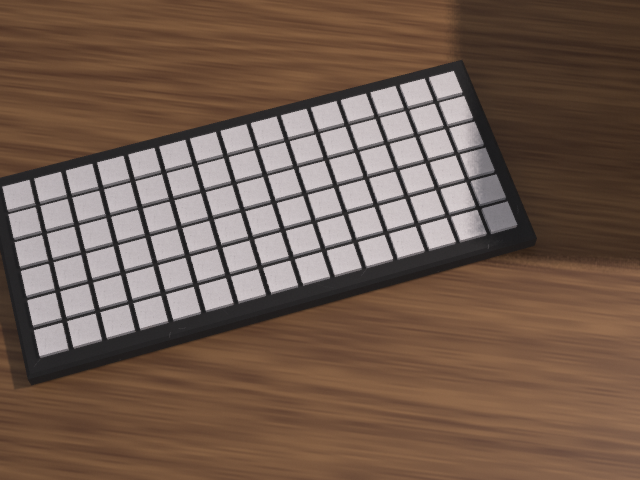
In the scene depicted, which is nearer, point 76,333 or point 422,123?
point 76,333

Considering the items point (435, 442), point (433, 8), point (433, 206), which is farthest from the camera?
point (433, 8)

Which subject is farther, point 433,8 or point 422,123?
point 433,8

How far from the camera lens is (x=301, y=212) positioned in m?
0.744

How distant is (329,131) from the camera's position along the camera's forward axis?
768 mm

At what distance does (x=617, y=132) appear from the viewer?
788 mm

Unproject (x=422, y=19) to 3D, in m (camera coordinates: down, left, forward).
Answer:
(-0.143, -0.066, 0.824)

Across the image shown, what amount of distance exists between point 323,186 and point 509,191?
0.361ft

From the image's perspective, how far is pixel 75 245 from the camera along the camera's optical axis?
0.734 m

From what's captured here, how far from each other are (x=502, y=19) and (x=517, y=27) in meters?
0.011

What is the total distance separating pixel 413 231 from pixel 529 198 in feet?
0.263

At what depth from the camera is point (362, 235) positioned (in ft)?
2.419

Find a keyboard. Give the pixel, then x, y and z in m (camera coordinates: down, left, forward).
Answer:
[253,219], at (-0.012, 0.039, 0.742)

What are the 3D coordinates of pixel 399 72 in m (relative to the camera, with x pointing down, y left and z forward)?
(-0.106, -0.050, 0.806)

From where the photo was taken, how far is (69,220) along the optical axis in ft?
2.431

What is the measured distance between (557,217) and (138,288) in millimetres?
252

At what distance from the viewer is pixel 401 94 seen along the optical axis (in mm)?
783

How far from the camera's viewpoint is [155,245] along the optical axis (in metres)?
0.734
